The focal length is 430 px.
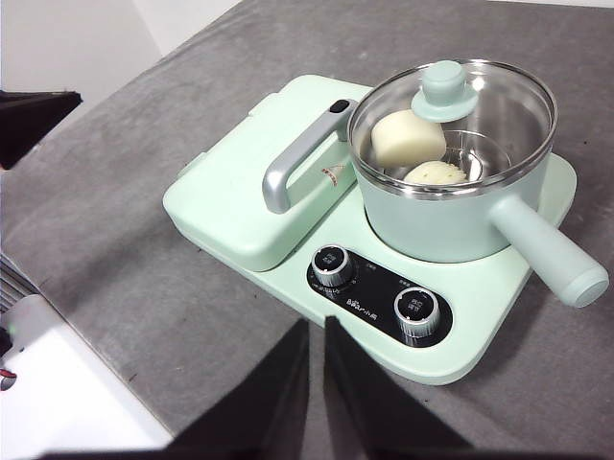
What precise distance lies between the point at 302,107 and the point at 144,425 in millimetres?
363

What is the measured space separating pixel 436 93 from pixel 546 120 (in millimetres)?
86

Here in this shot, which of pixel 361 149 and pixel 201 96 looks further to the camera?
pixel 201 96

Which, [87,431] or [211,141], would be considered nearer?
[87,431]

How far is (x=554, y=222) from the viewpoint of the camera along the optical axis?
0.365 meters

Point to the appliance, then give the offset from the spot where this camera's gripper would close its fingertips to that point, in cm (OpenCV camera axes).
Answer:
[450, 359], offset (9.6, 6.4, 18.7)

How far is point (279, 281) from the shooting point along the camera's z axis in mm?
392

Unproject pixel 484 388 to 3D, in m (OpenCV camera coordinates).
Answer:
(0.134, 0.127, 0.345)

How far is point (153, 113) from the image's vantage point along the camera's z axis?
0.759 metres

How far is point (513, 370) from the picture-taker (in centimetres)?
34.8

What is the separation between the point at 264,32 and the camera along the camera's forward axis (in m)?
0.857

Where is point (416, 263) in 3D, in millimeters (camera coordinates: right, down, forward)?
(87, 29, 369)

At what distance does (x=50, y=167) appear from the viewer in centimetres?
73.1

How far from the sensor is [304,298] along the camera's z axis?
37.4 centimetres

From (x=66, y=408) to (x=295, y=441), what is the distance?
43.1cm

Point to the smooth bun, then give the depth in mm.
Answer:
(408, 137), 364 mm

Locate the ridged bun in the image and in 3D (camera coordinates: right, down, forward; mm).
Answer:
[436, 173], at (95, -43, 338)

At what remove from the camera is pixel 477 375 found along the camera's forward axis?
353mm

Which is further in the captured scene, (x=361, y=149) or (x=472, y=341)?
(x=361, y=149)

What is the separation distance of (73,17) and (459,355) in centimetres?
136.6
